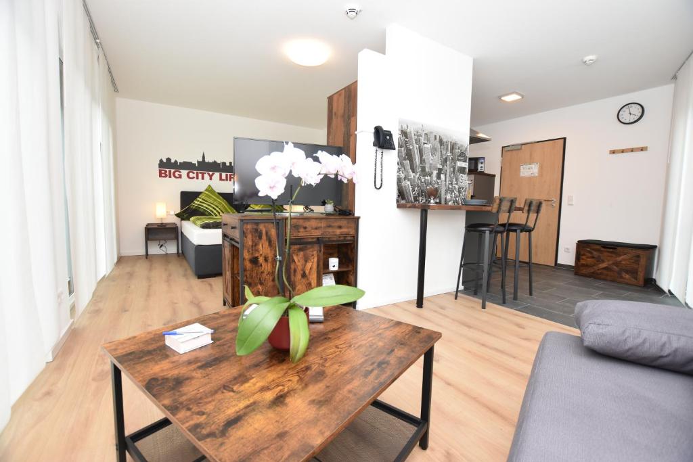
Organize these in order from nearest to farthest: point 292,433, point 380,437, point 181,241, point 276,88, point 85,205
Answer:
point 292,433
point 380,437
point 85,205
point 276,88
point 181,241

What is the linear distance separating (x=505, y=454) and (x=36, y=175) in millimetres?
2504

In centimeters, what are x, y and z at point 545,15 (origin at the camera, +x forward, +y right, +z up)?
(262, 166, 180)

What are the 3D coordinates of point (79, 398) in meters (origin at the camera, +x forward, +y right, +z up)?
(1.44, -1.23, -0.77)

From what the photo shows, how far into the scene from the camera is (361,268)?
9.21ft

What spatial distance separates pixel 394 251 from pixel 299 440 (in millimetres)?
2422

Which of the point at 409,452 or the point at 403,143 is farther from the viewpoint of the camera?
the point at 403,143

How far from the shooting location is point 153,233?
17.0 ft

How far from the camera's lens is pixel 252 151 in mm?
2525

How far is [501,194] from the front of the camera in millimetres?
5887

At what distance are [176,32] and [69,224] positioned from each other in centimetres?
207

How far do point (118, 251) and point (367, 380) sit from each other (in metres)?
5.40

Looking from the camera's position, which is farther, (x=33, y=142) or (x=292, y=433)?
(x=33, y=142)

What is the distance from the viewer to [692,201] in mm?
2934

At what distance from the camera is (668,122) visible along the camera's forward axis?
3.98 meters

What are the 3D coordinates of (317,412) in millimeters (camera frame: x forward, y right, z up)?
(702, -64, -407)

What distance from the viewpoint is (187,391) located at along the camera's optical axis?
76cm

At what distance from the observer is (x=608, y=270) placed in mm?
4141

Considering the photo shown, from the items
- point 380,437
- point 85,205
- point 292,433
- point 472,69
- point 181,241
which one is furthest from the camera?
point 181,241

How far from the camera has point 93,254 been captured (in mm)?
2764

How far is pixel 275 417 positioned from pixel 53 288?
187 cm

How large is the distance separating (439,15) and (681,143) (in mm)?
2957

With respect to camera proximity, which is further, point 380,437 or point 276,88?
point 276,88
